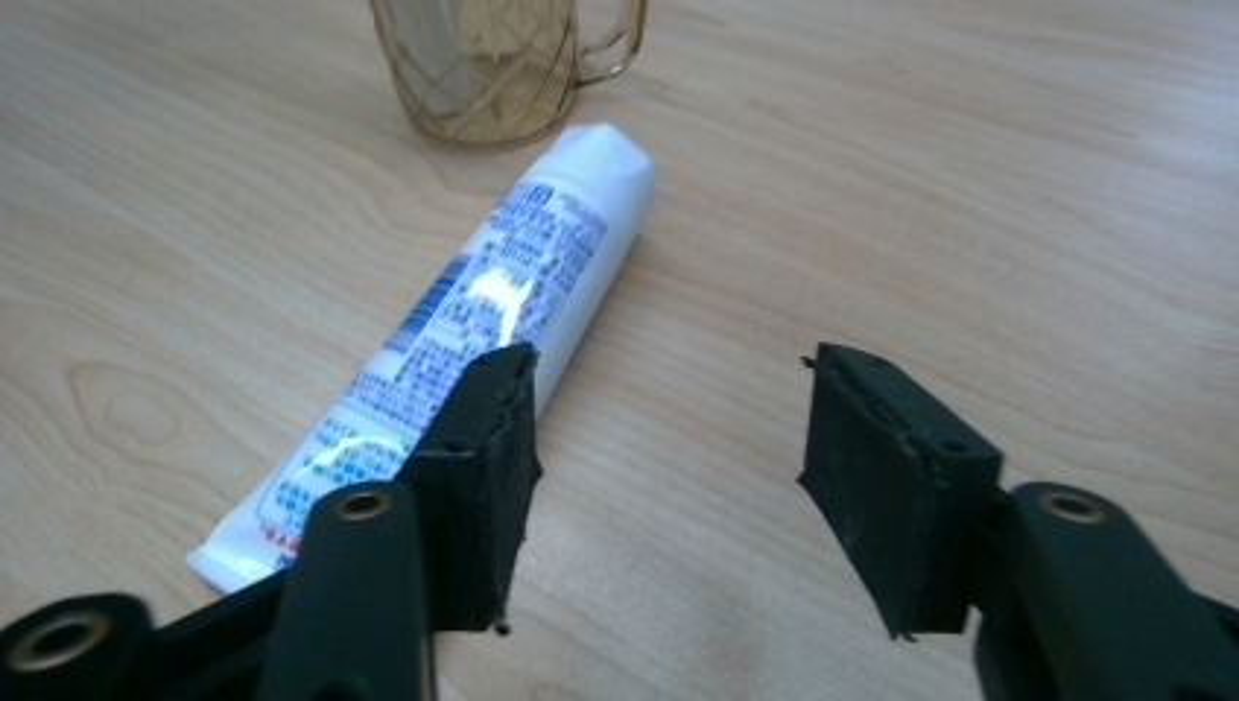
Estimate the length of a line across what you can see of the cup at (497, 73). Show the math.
Actual size ≈ 9.0 cm
Endpoints: (393, 73), (620, 73)
Size in the image = 620 − 393 = 227 px
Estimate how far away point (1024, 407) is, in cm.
17.8
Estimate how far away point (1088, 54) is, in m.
0.28
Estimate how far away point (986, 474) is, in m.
0.07
